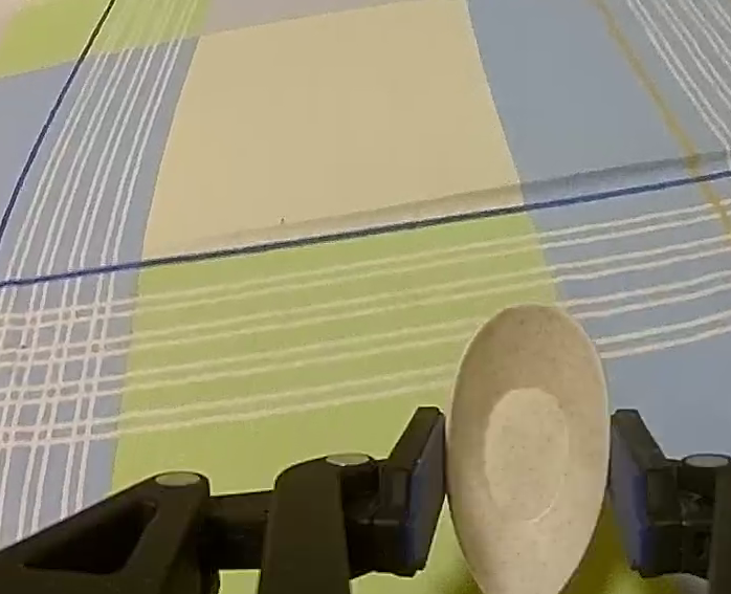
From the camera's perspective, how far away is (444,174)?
295 millimetres

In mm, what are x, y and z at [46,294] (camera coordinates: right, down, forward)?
(-122, 1, 280)

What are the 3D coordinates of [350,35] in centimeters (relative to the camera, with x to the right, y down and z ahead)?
(-1.1, -13.0, 37.8)

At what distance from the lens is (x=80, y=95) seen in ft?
1.23

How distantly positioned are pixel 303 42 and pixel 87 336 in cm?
19.4

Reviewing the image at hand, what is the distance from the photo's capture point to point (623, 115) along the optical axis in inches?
12.05

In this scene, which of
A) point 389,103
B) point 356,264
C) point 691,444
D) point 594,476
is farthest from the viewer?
point 389,103

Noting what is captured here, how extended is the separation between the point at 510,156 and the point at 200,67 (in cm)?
17.1

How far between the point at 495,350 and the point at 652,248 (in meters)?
0.12

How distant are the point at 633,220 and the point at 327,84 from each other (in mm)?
158

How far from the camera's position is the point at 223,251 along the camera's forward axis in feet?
0.93

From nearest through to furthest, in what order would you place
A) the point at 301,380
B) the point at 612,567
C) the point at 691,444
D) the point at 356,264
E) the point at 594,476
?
the point at 594,476
the point at 612,567
the point at 691,444
the point at 301,380
the point at 356,264

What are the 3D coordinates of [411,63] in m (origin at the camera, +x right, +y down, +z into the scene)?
(0.019, -0.108, 0.354)

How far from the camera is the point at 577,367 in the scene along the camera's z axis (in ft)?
0.51

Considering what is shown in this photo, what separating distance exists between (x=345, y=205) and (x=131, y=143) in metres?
0.12

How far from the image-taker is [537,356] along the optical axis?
159mm

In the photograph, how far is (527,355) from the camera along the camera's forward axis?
0.523ft

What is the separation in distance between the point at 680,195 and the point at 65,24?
0.37 meters

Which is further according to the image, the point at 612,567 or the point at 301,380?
the point at 301,380

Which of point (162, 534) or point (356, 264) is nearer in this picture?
point (162, 534)

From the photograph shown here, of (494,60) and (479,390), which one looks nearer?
(479,390)

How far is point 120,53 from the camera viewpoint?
399mm

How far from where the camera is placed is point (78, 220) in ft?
1.01
